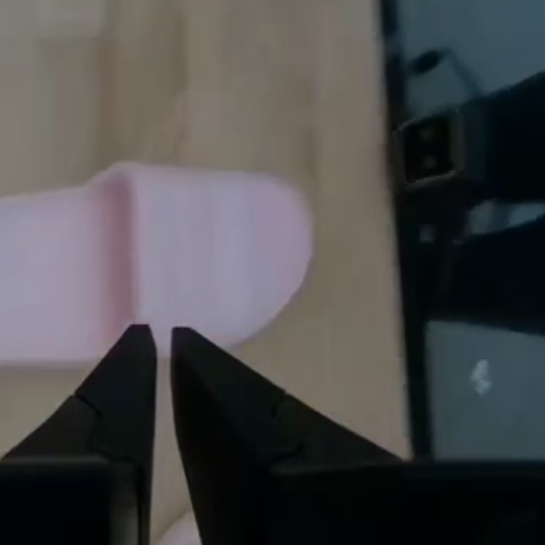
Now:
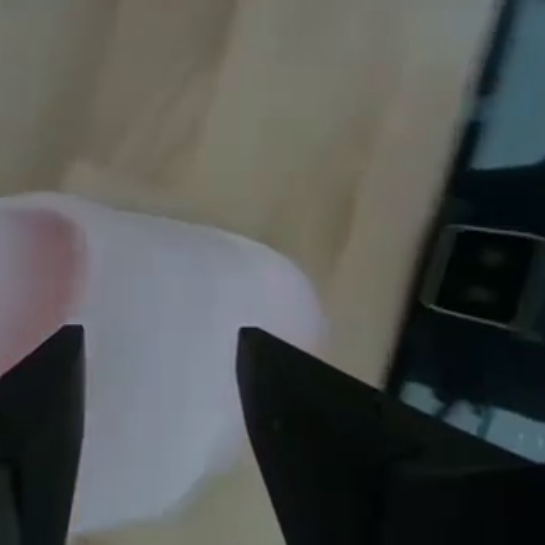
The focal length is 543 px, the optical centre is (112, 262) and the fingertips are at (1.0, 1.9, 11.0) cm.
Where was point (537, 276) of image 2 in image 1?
[456, 137]
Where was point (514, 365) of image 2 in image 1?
[473, 199]
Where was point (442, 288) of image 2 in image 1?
[406, 168]
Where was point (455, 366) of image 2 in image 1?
[438, 217]
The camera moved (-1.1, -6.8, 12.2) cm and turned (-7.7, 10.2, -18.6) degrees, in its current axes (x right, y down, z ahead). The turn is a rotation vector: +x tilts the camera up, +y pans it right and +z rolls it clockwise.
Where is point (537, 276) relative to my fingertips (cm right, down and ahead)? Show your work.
In image 1: (456, 137)
Lens distortion: small
Corrected for the turn = (456, 137) rotated by (7.7, -10.2, 18.6) degrees = (372, 170)
Shift in x = 372 - 537 = -165 px
Pixels from centre = 372 - 112 = 260 px
Depth = (focal length × move right - pixels from centre × move ahead) / shift = (543 × (-1.1) - 260 × 12.2) / (-165) = (-597.3 - 3172) / (-165) = -3769.3 / (-165) = 22.8 cm
Right of the camera ≈ 18.1 cm
Down from the camera ≈ 0.6 cm
Offset = (right, down, depth) - fingertips = (18.1, 0.6, 22.8) - (1.0, 1.9, 11.0) = (17.1, -1.3, 11.8) cm
Between the fingers? no
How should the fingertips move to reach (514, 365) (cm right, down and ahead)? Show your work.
In image 1: (473, 199)
Lens distortion: small
Corrected for the turn = (473, 199) rotated by (7.7, -10.2, 18.6) degrees = (363, 229)
Shift in x = 363 - 514 = -151 px
Pixels from centre = 363 - 112 = 251 px
Depth = (focal length × move right - pixels from centre × move ahead) / shift = (543 × (-1.1) - 251 × 12.2) / (-151) = (-597.3 - 3062.2) / (-151) = -3659.5 / (-151) = 24.2 cm
Right of the camera ≈ 18.2 cm
Down from the camera ≈ 4.6 cm
Offset = (right, down, depth) - fingertips = (18.2, 4.6, 24.2) - (1.0, 1.9, 11.0) = (17.2, 2.7, 13.2) cm
Between the fingers? no
